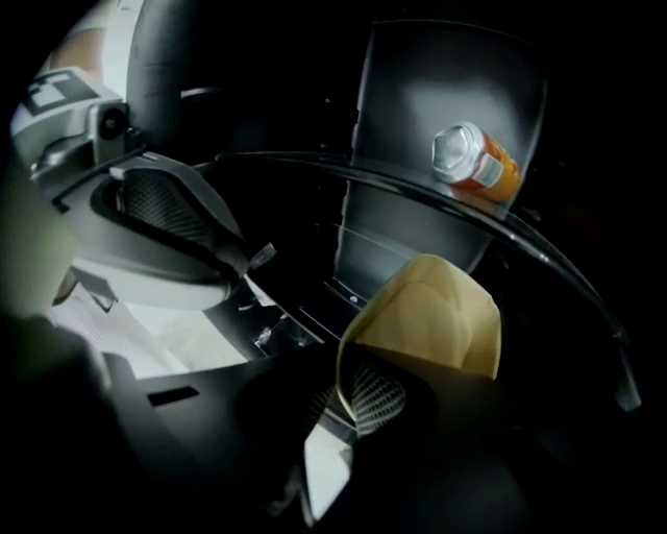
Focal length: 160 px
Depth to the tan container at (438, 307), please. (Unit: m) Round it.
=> Roughly 0.15 metres from the viewpoint.
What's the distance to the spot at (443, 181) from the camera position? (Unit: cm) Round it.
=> Roughly 13 centimetres from the viewpoint.
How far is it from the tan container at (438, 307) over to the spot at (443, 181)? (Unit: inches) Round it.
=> Roughly 5 inches in a straight line.
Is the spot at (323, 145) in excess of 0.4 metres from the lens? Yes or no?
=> No
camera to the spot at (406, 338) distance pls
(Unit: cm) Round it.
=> It's about 14 centimetres away.
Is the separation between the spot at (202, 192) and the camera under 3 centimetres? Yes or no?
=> No
